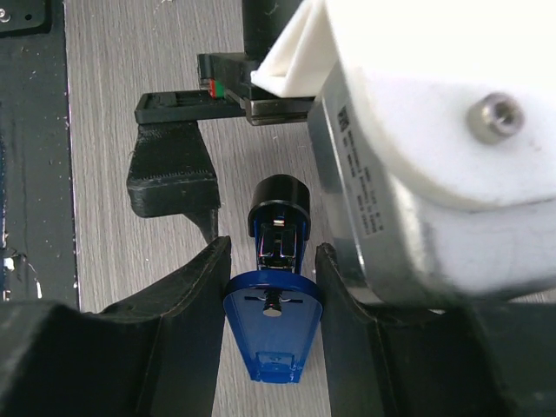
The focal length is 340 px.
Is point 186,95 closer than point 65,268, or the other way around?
point 186,95

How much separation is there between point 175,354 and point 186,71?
27.6 centimetres

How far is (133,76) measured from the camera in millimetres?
297

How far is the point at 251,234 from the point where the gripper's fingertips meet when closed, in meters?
0.01

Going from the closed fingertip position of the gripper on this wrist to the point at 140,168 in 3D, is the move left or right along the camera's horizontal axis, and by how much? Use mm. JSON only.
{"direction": "left", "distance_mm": 34}

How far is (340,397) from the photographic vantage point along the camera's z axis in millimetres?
97

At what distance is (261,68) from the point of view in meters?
0.09

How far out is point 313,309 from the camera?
4.92 inches

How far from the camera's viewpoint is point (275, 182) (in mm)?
150

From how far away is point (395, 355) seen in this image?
5.3 centimetres

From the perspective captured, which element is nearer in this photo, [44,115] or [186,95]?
[186,95]

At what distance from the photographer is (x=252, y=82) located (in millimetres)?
90

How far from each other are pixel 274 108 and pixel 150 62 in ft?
0.84

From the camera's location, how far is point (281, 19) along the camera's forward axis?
102 mm

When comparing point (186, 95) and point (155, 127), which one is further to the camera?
point (186, 95)

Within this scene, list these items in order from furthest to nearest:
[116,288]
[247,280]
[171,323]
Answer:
[116,288], [247,280], [171,323]

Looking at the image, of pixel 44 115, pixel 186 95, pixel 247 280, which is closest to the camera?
pixel 247 280

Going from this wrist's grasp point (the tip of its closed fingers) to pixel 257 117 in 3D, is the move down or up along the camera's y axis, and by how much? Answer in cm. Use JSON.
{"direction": "up", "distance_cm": 4.2}

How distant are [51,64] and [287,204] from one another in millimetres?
290

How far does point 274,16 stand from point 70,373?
0.341 feet

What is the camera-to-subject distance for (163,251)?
27.2 centimetres

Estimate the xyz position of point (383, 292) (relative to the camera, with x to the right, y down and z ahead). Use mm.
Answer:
(19, 15, 61)

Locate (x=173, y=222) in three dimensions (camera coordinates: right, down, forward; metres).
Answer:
(-0.086, 0.012, 0.275)

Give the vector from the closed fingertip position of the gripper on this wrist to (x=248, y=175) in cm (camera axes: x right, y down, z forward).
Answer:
(-2.3, -4.5, 13.0)

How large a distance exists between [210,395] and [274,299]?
0.123 feet

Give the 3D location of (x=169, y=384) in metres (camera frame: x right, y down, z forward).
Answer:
(-0.023, 0.037, 0.070)

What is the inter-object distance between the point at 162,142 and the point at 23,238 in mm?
243
